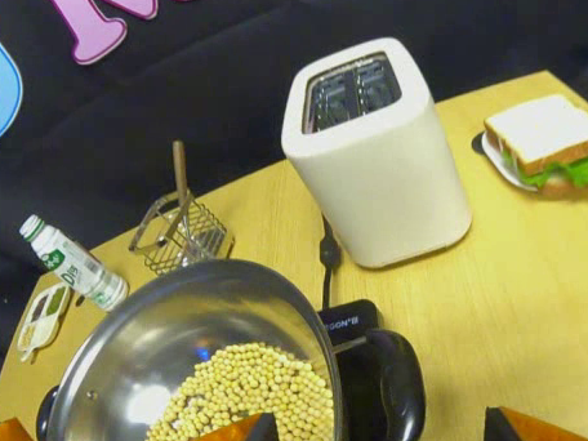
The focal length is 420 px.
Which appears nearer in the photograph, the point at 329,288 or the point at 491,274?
the point at 491,274

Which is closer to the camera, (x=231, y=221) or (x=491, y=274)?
(x=491, y=274)

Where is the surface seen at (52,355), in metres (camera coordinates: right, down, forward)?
(-0.466, 0.267, 0.636)

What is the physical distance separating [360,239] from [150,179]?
0.61 meters

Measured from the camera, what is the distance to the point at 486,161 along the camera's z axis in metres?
0.43

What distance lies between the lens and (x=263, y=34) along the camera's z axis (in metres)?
0.67

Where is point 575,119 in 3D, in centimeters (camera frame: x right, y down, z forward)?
(27.5, -12.2, 33.2)

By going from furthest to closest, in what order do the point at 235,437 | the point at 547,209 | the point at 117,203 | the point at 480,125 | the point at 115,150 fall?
the point at 117,203, the point at 115,150, the point at 480,125, the point at 547,209, the point at 235,437

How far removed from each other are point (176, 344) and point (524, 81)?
586mm

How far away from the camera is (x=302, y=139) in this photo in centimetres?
32.6

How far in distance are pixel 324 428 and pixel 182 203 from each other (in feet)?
1.23

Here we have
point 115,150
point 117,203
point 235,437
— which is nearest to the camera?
point 235,437

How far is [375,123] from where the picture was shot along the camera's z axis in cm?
29.5

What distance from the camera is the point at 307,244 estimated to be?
479 millimetres

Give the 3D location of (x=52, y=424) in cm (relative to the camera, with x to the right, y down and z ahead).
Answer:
(-21.6, 18.4, 26.2)

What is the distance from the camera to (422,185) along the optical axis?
12.85 inches

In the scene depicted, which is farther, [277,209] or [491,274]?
[277,209]

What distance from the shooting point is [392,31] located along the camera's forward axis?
26.20 inches

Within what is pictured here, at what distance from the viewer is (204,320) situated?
341 mm

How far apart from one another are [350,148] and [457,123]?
0.28m

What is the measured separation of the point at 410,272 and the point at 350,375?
147 millimetres

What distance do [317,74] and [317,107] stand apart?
0.305ft

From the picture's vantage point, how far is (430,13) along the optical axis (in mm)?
639
